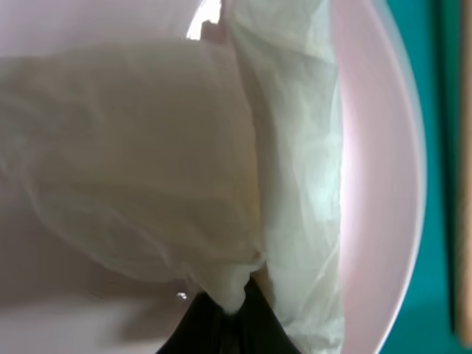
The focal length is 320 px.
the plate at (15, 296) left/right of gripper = left
